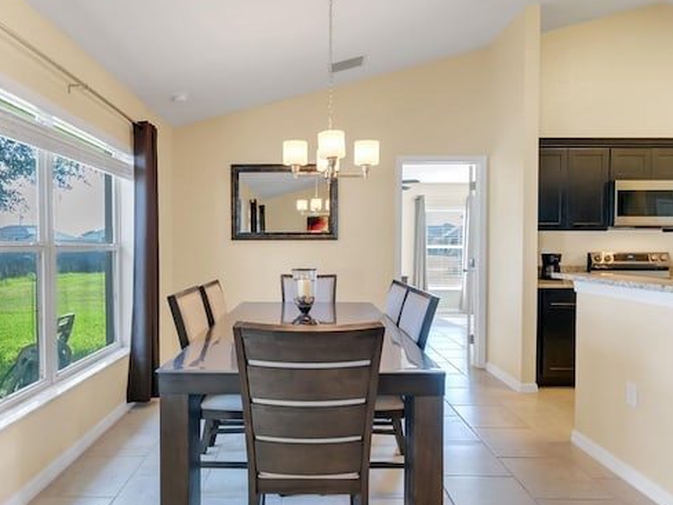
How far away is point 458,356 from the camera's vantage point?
5.34 meters

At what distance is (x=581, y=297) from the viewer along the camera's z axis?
3104 mm

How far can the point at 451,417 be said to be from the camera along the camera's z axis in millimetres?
3528

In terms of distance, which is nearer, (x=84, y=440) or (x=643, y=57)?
(x=84, y=440)

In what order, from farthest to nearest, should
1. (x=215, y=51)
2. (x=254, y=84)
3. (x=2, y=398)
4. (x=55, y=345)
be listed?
1. (x=254, y=84)
2. (x=215, y=51)
3. (x=55, y=345)
4. (x=2, y=398)

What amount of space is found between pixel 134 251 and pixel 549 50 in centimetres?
437

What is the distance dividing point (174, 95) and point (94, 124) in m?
1.07

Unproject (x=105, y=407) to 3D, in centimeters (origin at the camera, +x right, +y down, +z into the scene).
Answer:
(-164, 110, 311)

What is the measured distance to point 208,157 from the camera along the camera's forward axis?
4.78m

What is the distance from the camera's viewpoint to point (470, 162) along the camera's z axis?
16.1 ft

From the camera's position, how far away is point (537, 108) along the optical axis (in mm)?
4065

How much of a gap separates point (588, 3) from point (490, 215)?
2.02m

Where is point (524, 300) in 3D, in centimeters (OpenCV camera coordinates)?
(163, 42, 411)

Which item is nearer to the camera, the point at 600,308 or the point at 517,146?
the point at 600,308

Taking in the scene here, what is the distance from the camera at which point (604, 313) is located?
112 inches

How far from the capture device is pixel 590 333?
297cm

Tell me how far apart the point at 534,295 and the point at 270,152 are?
290cm

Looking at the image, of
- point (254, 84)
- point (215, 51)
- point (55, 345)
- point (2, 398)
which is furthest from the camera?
point (254, 84)

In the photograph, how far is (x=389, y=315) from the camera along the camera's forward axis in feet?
10.3

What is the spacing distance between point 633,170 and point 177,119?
450 centimetres

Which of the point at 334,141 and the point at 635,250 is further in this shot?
the point at 635,250

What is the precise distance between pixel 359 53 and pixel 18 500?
3.95 meters

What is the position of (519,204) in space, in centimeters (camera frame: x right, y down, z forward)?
(161, -42, 418)
